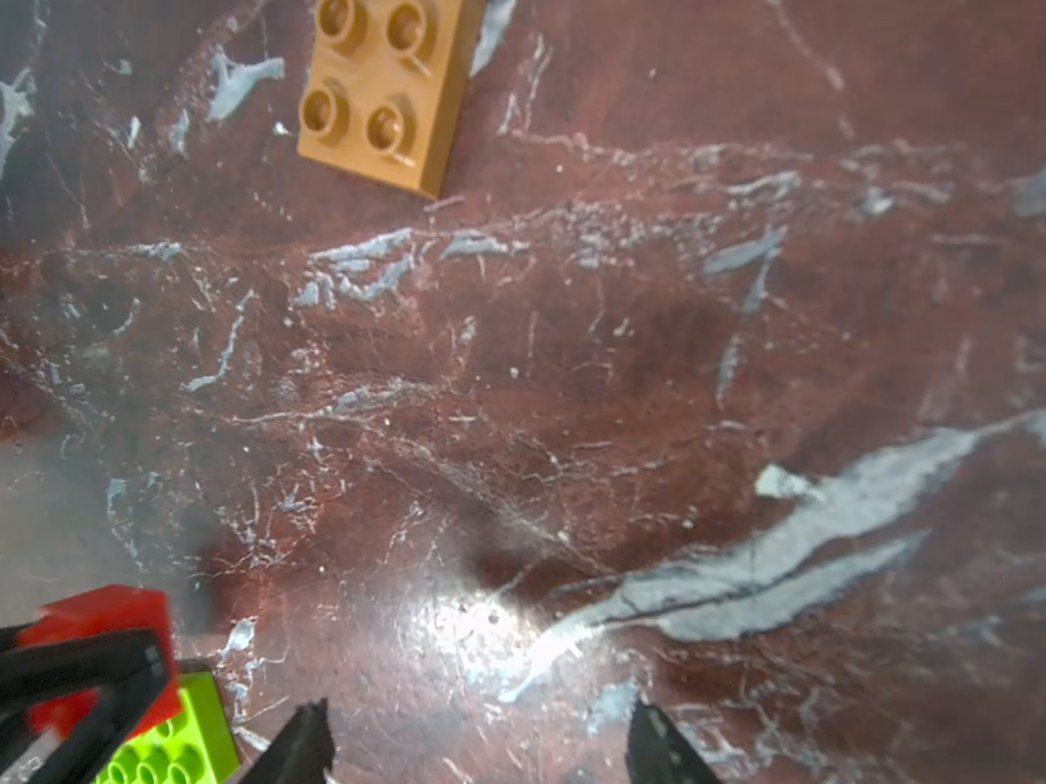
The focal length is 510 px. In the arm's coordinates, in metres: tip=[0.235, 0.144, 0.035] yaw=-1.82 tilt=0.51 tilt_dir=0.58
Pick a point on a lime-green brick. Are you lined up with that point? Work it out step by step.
Lime-green brick: at (183, 755)
Spot straight below the gripper: (521, 657)
Gap right in the image: about -0.109 m
Gap up in the image: about -0.050 m
Image right, in the arm's axes = (cos(yaw), sin(yaw)) = (cos(-1.82), sin(-1.82)) = (-0.247, -0.969)
Image up, in the arm's axes = (-sin(yaw), cos(yaw)) = (0.969, -0.247)
Move = gap right * image right + gap up * image up = -0.109 * (-0.247, -0.969) + (-0.050) * (0.969, -0.247) = (-0.022, 0.118) m
Goal = tip + move = (0.235, 0.144) + (-0.022, 0.118) = (0.213, 0.262) m
Length of the move = sqrt((-0.022)^2 + 0.118^2) = 0.120 m
Lined up (within 0.02 m)? 0.120 >= 0.02, so no
